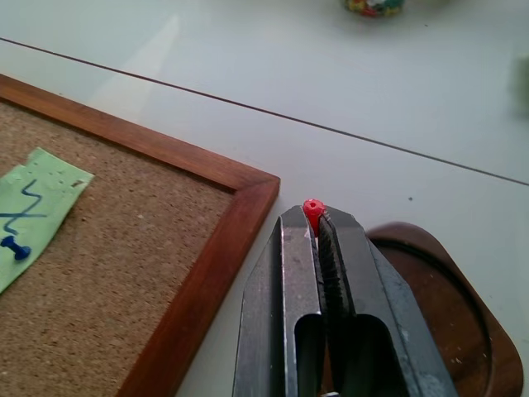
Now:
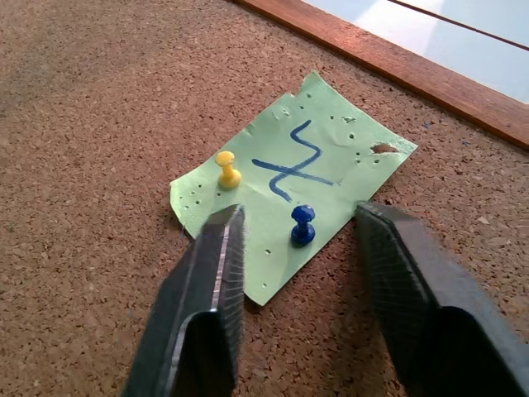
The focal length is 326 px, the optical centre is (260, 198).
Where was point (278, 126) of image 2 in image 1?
[11, 188]
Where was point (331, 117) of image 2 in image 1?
[50, 173]
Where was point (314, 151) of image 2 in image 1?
[36, 198]
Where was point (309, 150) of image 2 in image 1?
[33, 198]
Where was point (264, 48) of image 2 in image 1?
[10, 129]
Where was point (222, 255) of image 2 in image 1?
out of view
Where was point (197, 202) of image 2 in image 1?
out of view
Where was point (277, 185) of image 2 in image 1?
[9, 226]
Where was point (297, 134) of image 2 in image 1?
[26, 190]
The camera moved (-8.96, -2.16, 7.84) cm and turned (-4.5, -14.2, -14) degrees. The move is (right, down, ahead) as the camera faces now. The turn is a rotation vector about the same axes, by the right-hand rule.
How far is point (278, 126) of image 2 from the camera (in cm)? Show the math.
Match in image 1: (11, 188)
Lens distortion: small
With the camera's turn undone = (11, 188) rotated by (4.5, 14.2, 14) degrees = (129, 122)
Disparity in x = 129 − 278 = -149 px
Pixels from centre = 129 − 260 = -131 px
Depth = (focal length × move right − pixels from centre × move ahead) / disparity = (326 × (-8.96) − (-131) × 7.84) / (-149) = (-2920.96 − (-1027.04)) / (-149) = -1893.92 / (-149) = 12.7 cm
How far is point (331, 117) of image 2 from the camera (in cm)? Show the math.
Match in image 1: (50, 173)
Lens distortion: small
With the camera's turn undone = (50, 173) rotated by (4.5, 14.2, 14) degrees = (161, 115)
Disparity in x = 161 − 331 = -170 px
Pixels from centre = 161 − 260 = -99 px
Depth = (focal length × move right − pixels from centre × move ahead) / disparity = (326 × (-8.96) − (-99) × 7.84) / (-170) = (-2920.96 − (-776.16)) / (-170) = -2144.8 / (-170) = 12.6 cm
